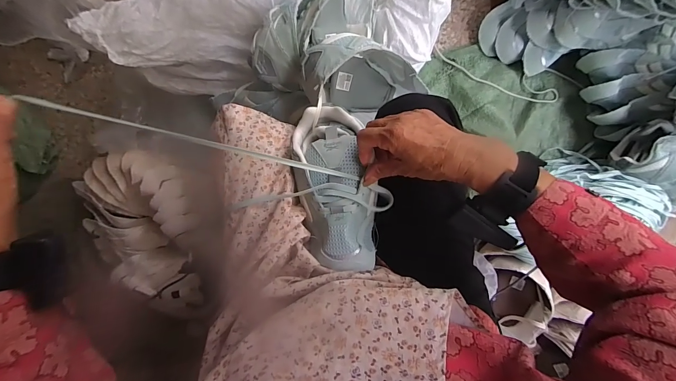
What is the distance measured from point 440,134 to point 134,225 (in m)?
0.76

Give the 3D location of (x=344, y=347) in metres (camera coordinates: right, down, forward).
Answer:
(0.007, 0.148, 0.298)

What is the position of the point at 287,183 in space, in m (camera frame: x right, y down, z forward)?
(-0.065, -0.009, 0.409)

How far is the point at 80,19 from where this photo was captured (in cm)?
52.1

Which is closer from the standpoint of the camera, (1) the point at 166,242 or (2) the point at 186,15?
(2) the point at 186,15

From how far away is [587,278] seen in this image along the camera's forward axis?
277 millimetres

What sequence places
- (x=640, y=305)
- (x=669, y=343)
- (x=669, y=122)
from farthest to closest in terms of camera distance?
(x=669, y=122)
(x=640, y=305)
(x=669, y=343)

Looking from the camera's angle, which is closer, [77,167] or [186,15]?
[186,15]

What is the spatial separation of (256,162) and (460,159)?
24.9 cm

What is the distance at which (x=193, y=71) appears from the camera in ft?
2.13

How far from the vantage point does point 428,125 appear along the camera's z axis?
0.33m

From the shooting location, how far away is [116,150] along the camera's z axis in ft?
2.33

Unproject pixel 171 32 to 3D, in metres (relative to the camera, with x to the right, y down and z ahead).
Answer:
(-0.293, -0.277, 0.558)

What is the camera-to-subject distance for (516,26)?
71.6 cm

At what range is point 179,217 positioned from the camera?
2.334 feet

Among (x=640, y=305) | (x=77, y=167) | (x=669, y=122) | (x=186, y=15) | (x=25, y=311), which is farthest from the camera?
(x=77, y=167)

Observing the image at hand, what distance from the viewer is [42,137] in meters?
0.88

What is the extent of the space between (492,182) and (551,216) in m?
0.06

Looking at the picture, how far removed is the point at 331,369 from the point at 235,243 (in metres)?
0.21

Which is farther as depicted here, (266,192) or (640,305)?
(266,192)

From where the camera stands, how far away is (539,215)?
0.933ft

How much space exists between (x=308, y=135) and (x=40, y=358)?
1.223ft

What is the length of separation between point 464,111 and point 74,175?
1092mm
